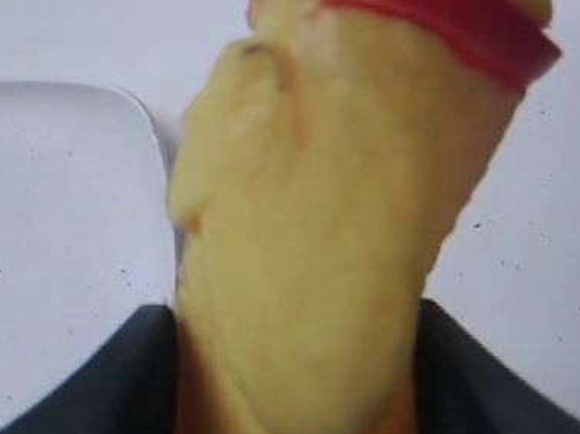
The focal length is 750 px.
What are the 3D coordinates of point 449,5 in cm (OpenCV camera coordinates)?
(1.8, -2.4, 8.5)

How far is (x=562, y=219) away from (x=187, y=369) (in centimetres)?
22.4

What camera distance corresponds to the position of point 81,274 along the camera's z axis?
15.16 inches

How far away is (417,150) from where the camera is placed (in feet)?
0.280

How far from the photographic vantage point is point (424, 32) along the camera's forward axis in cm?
8.5

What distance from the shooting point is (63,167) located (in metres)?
0.385

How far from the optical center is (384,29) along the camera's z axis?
0.085 meters

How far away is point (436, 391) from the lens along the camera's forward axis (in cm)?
9.8

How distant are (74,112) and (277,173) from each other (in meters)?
0.317

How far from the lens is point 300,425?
0.086m

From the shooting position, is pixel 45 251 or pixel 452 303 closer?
pixel 452 303

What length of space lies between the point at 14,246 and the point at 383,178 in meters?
0.354

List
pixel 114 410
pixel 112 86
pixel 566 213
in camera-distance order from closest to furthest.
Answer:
pixel 114 410
pixel 566 213
pixel 112 86

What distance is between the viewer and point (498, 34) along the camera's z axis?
3.48 inches

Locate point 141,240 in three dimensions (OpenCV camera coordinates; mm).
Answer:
(-73, 12, 369)

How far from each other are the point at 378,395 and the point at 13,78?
36.2 centimetres

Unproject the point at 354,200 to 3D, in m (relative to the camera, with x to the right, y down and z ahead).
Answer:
(0.007, -0.002, 0.085)

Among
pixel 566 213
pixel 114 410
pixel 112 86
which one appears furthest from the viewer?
pixel 112 86

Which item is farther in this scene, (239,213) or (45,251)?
(45,251)

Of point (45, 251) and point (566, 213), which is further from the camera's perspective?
point (45, 251)

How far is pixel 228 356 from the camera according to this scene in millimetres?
91

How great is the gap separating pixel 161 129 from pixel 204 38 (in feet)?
0.157

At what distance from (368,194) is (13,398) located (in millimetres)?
373
